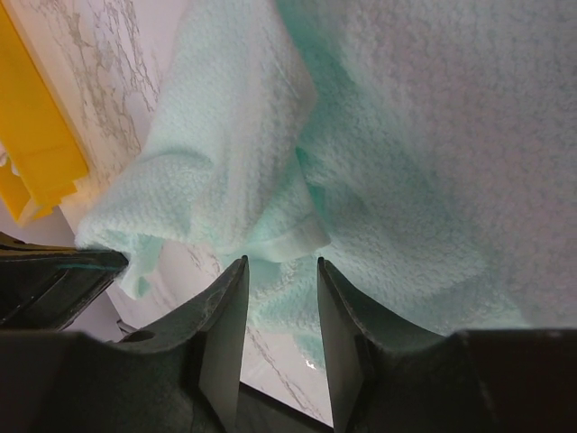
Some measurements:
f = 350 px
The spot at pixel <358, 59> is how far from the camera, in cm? 10.9
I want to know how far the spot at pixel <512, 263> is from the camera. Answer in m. 0.104
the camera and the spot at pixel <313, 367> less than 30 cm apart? yes
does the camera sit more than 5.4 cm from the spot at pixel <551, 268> yes
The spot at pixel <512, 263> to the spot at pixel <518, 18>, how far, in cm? 6.6
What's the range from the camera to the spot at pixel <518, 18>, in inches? 3.3
